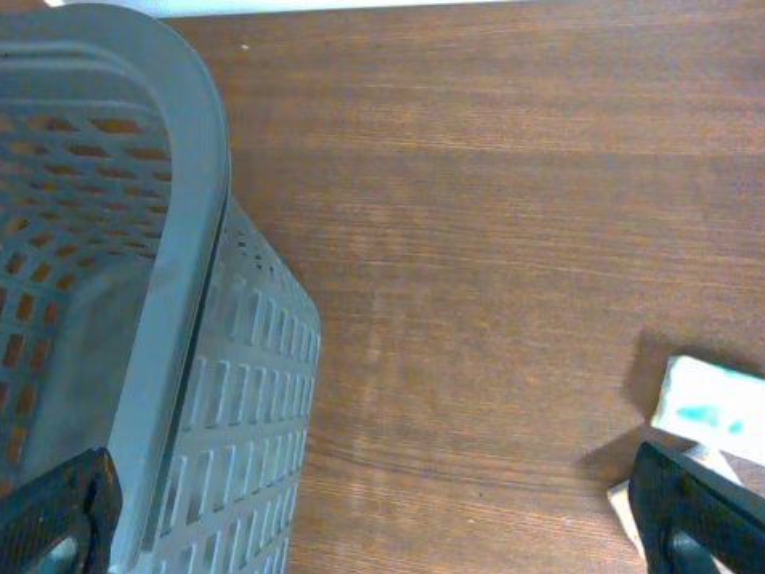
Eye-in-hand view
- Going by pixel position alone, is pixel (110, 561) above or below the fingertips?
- below
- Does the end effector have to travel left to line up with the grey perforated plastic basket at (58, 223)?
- yes
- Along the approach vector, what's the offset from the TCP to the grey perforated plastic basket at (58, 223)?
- 28.8 centimetres
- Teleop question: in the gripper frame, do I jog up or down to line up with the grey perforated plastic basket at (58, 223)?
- down
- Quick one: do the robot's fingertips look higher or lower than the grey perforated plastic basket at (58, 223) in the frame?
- lower
